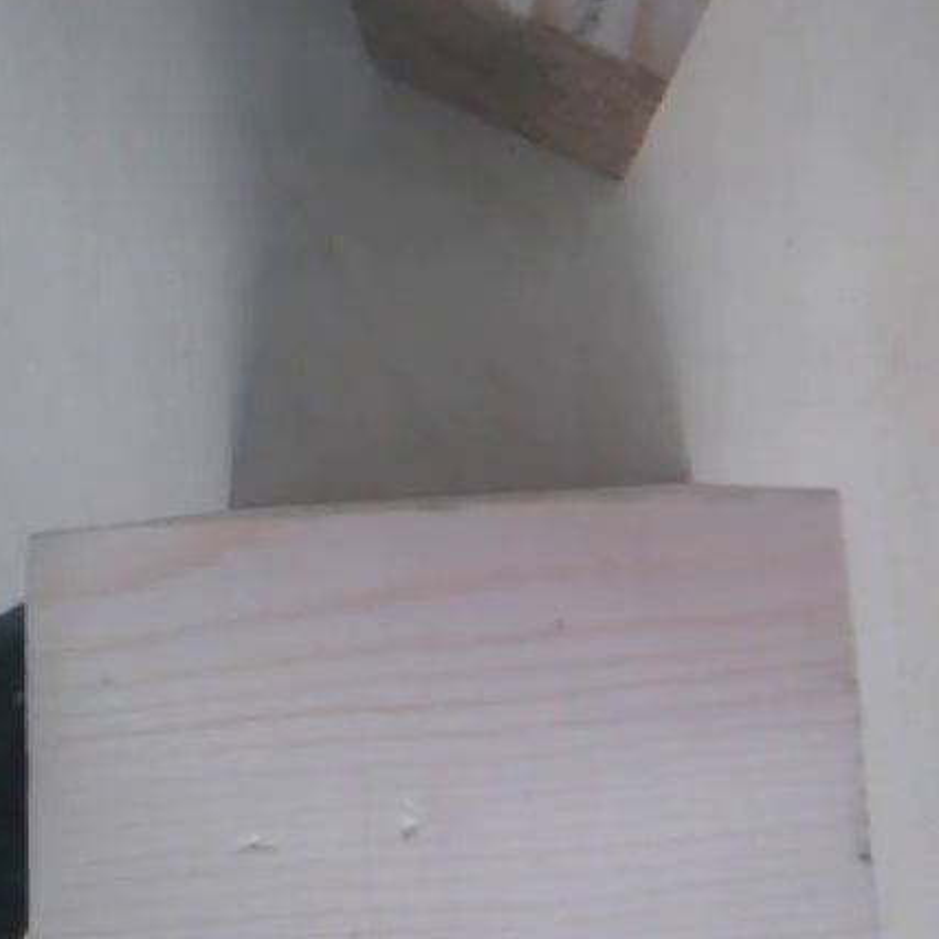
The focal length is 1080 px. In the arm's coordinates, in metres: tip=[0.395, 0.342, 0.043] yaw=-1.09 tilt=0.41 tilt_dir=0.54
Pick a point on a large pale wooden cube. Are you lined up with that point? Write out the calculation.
Large pale wooden cube: at (546, 717)
Going straight down, the gripper lands at: (530, 671)
Error right in the picture ≈ 0.001 m
Error up in the picture ≈ 0.000 m
Picture right, in the arm's axes = (cos(yaw), sin(yaw)) = (cos(-1.09), sin(-1.09)) = (0.462, -0.887)
Picture up, in the arm's axes = (-sin(yaw), cos(yaw)) = (0.887, 0.462)
Move = error right · picture right + error up · picture up = 0.001 · (0.462, -0.887) + 0.000 · (0.887, 0.462) = (0.000, -0.001) m
Target = tip + move = (0.395, 0.342) + (0.000, -0.001) = (0.395, 0.341) m
Distance to move = √(0.000² + (-0.001)²) = 0.001 m
Lined up (within 0.02 m)? 0.001 < 0.02, so yes
